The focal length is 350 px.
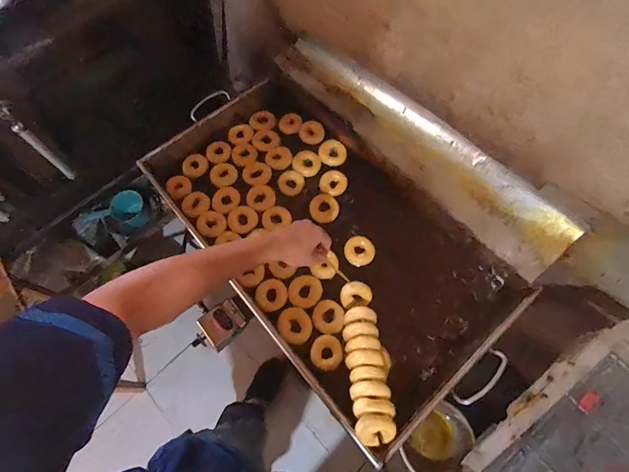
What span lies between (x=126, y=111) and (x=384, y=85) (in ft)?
2.72

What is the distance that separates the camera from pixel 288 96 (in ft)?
3.24

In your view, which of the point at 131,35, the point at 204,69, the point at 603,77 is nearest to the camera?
the point at 603,77

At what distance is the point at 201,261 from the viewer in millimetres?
486

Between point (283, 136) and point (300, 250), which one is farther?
point (283, 136)

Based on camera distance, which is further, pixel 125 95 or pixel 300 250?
pixel 125 95

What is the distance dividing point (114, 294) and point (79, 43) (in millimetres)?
753

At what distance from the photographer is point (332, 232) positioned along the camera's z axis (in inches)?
32.88

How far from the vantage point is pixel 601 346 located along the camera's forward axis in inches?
26.78

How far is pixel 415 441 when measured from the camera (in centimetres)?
102.3

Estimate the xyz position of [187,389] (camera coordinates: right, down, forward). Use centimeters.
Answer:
(-55.8, 66.6, 148.9)

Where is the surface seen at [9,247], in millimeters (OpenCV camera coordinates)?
(-934, 33, 988)

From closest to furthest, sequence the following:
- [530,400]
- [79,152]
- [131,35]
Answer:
[530,400] → [131,35] → [79,152]

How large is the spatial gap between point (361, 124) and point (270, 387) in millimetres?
1178

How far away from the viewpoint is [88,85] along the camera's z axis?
91.0 centimetres

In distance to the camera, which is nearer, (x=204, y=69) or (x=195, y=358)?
(x=204, y=69)

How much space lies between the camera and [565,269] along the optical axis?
2.694 ft

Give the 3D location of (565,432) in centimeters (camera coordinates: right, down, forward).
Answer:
(49.6, 38.9, 74.4)

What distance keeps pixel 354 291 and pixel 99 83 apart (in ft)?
3.02

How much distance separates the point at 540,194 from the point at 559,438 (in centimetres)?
48.8

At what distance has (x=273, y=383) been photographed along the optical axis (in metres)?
1.53

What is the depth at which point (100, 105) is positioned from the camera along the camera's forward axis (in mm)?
996

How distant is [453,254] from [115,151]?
1078 millimetres
